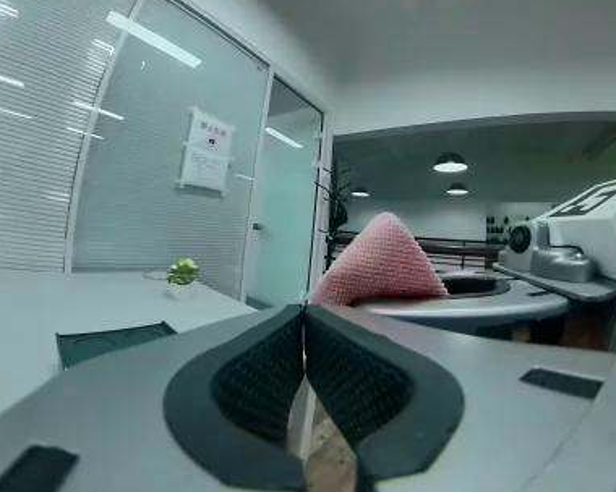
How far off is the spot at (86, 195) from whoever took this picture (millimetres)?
851 millimetres from the camera.
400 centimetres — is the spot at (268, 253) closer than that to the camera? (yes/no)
yes
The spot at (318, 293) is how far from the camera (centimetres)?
About 13.6 centimetres from the camera.
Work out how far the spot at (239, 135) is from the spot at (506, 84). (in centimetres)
Around 251.3 centimetres, point to point.
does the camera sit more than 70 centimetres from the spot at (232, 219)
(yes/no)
yes
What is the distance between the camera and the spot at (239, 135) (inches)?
The depth is 59.0 inches.
